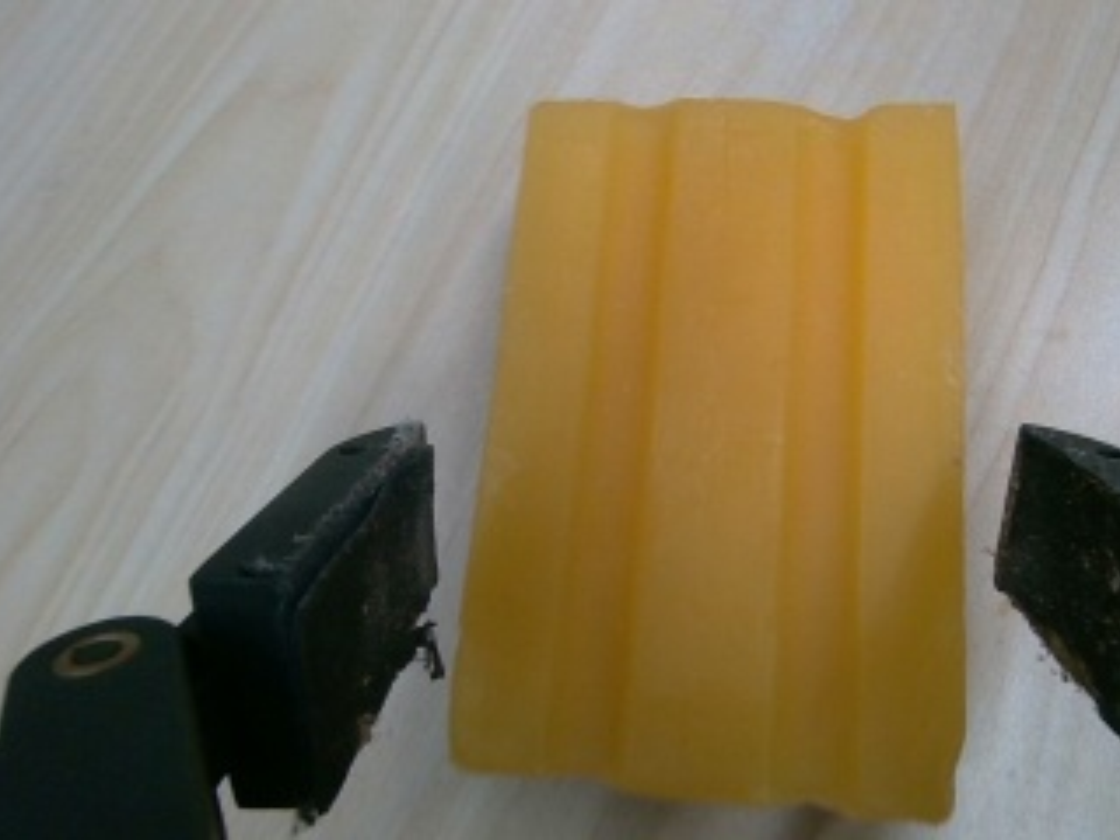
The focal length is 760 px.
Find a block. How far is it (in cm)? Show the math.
Location: (722, 460)
Endpoints: (485, 448), (965, 464)
Size in pixels = √((965 - 485)² + (464 - 448)²) = 480 px
True size ≈ 6.9 cm
Depth = focal length · true size / size in pixels = 760 · 6.9 / 480 = 10.9 cm
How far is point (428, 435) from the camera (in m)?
0.148
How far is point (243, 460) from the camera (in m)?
0.151
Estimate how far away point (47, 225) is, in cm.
16.9
